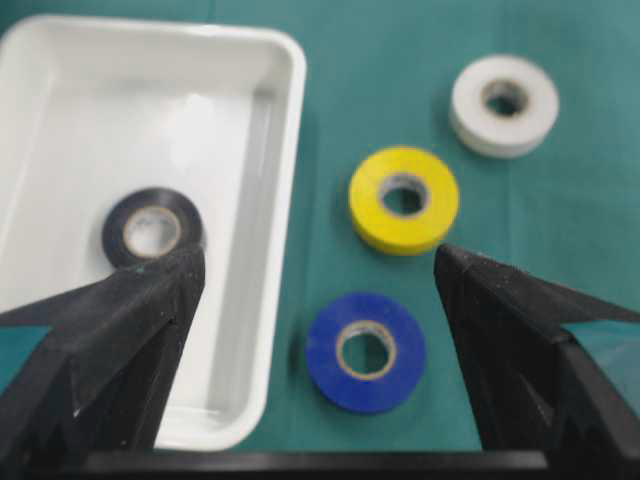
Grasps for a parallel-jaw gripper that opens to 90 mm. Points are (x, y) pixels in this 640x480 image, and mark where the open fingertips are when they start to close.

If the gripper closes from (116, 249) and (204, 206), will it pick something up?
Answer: No

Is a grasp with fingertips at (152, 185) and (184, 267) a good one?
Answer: Yes

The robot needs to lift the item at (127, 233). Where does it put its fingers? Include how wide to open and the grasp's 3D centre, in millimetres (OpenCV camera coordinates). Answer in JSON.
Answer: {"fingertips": [[142, 180], [142, 293]], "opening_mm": 86, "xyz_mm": [-117, 0, 441]}

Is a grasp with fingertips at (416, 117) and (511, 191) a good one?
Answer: No

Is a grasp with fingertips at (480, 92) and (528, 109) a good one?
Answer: No

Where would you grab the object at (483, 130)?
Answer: [[444, 89], [557, 133]]

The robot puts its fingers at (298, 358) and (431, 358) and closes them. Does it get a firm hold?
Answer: Yes

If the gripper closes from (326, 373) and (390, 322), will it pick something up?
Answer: No

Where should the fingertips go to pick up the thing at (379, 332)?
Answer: [[303, 324], [429, 381]]

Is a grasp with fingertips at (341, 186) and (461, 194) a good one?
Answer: Yes

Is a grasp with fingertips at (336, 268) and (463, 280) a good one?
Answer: No

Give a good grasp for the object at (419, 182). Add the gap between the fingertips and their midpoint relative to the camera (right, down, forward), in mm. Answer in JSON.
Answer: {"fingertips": [[340, 188], [464, 221]], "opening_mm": 90, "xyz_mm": [64, -22, 450]}

